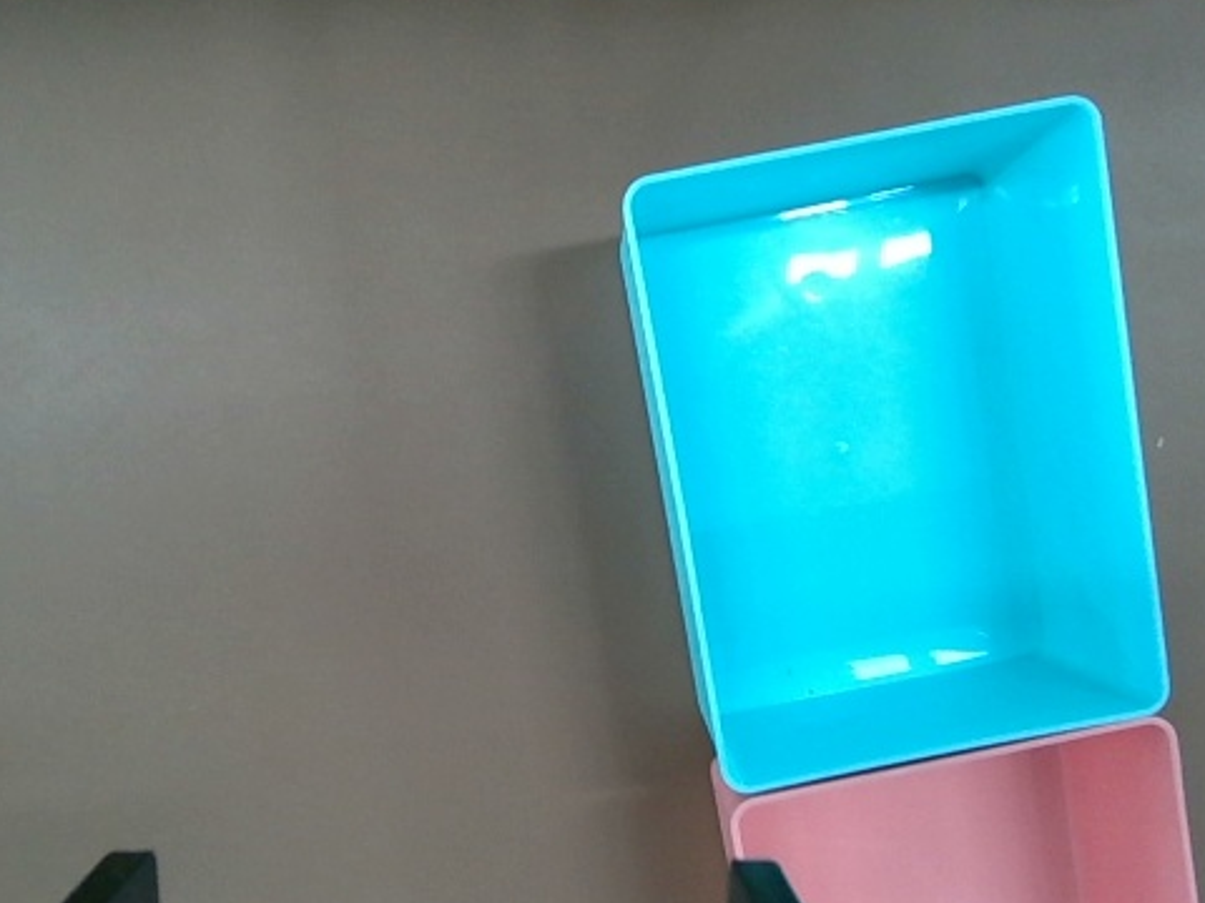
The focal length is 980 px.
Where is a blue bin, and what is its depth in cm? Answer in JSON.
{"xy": [879, 317], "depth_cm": 58.3}
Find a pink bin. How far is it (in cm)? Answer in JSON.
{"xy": [1015, 881], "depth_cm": 61.7}
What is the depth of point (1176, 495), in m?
0.597
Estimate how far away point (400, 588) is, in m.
0.596
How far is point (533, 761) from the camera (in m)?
0.609
